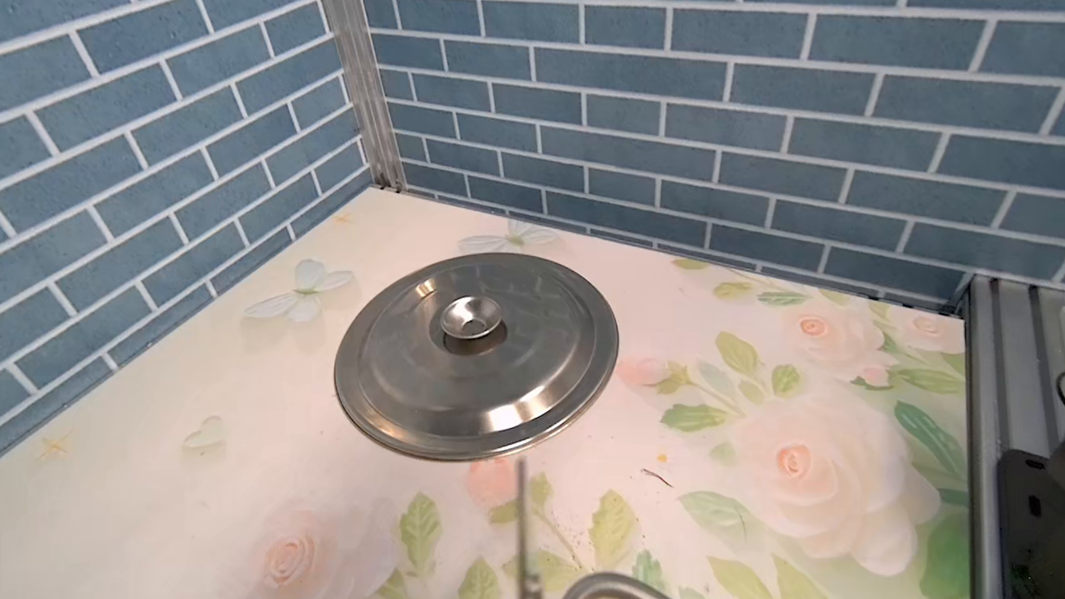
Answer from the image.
Measured side to side, is the round steel lid at pixel (x=478, y=351) larger than 4.8 inches? Reply YES or NO.
YES
